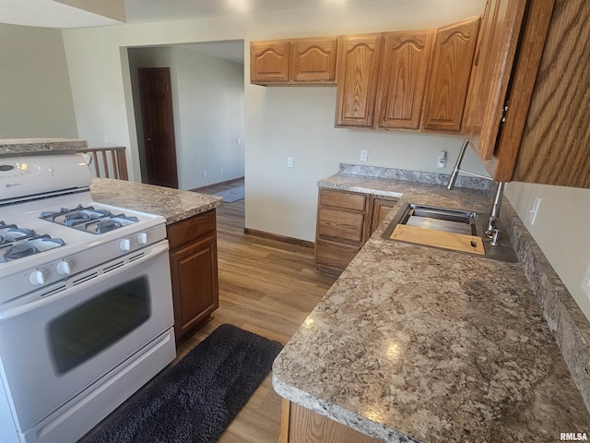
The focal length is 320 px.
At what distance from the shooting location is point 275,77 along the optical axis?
3111mm

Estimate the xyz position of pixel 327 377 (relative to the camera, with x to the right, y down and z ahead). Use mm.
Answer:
(70, 336, 679)

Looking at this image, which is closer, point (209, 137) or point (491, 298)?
point (491, 298)

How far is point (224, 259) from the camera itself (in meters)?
3.44

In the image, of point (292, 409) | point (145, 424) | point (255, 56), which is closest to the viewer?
point (292, 409)

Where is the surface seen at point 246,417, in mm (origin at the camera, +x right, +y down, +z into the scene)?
(-255, 1031, 1662)

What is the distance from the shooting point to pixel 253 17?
334 cm

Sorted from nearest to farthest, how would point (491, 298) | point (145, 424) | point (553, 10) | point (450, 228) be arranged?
1. point (553, 10)
2. point (491, 298)
3. point (145, 424)
4. point (450, 228)

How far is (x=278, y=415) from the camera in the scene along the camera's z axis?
1.68 metres

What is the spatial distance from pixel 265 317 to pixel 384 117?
1.96 meters

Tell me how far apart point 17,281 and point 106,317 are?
445 millimetres

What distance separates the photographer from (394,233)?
1592 millimetres

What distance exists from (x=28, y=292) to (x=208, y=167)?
5515 millimetres

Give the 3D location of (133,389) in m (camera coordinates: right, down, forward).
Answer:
(-0.86, 0.89, 1.67)

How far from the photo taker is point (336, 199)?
2883 mm

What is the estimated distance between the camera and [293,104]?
345cm

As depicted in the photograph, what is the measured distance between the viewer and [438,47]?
95.7 inches

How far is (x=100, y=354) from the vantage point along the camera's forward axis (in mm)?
1441

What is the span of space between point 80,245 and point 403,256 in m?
1.32

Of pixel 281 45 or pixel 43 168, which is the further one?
pixel 281 45

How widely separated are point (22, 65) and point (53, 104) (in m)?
0.56

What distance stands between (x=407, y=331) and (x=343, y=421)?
31cm

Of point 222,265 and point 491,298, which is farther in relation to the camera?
point 222,265
